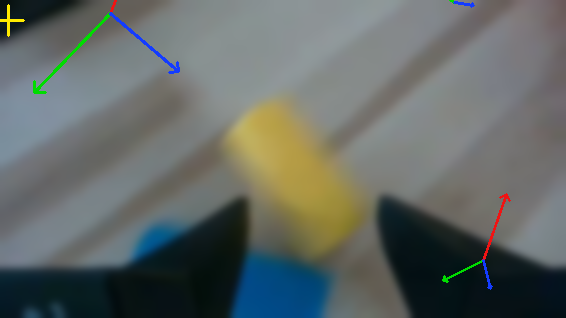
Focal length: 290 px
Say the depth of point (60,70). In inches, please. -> 5.5 inches
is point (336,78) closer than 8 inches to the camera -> Yes
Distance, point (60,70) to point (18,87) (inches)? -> 0.7 inches
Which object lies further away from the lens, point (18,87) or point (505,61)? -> Point (505,61)
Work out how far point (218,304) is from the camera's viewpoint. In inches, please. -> 2.8 inches
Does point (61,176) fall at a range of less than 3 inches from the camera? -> No
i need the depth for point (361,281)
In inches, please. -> 5.1 inches
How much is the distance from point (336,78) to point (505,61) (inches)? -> 4.4 inches
